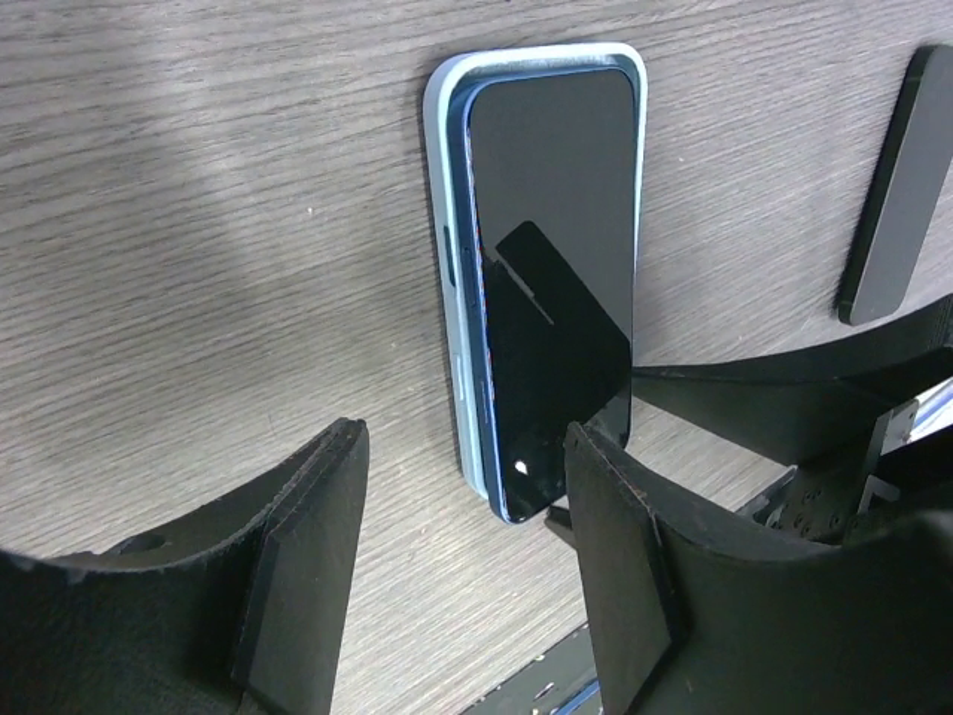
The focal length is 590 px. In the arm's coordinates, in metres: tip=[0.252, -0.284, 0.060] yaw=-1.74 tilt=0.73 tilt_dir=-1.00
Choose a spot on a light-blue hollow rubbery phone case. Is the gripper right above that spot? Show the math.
Light-blue hollow rubbery phone case: at (462, 70)
Where the gripper would land: (385, 370)
Offset right in the image ≈ 0.020 m
Offset up in the image ≈ 0.085 m
Image right, in the arm's axes = (cos(yaw), sin(yaw)) = (cos(-1.74), sin(-1.74)) = (-0.168, -0.986)
Image up, in the arm's axes = (-sin(yaw), cos(yaw)) = (0.986, -0.168)
Move = offset right × image right + offset up × image up = 0.020 × (-0.168, -0.986) + 0.085 × (0.986, -0.168) = (0.080, -0.034) m
Target = tip + move = (0.252, -0.284) + (0.080, -0.034) = (0.332, -0.318) m
Length of the move = √(0.080² + (-0.034)²) = 0.087 m
Lined up (within 0.02 m)? 0.087 ≥ 0.02, so no
